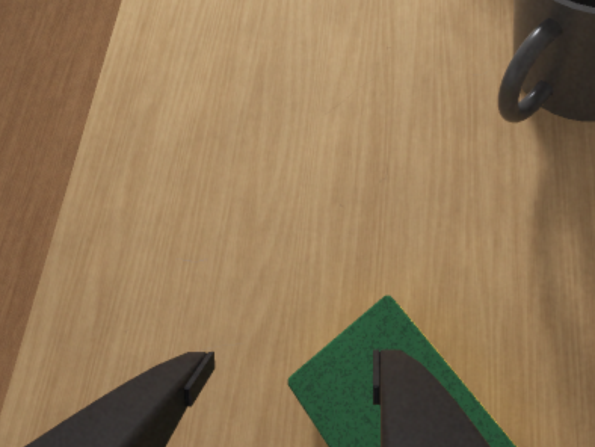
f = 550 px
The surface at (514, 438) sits 9.8 inches from the camera.
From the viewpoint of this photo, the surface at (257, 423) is 11.6 inches away.
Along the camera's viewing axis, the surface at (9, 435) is 13.5 inches out.
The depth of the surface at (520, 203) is 11.1 inches.
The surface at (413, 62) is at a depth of 13.2 inches.
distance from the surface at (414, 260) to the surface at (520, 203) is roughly 2.6 inches
